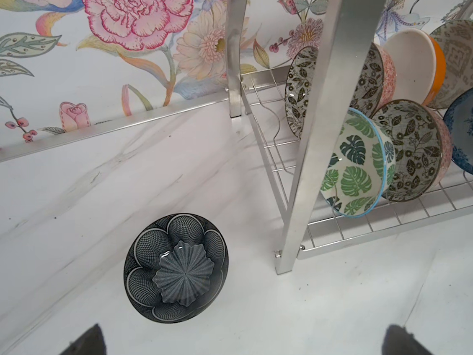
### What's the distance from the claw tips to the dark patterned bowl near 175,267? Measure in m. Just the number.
0.272

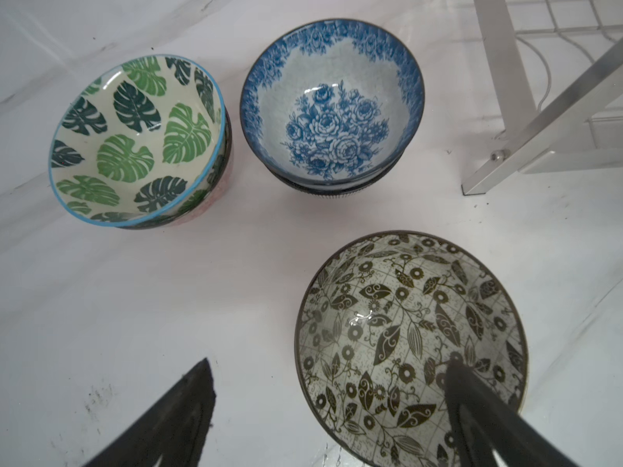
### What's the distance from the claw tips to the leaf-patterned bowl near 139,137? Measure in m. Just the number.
0.226

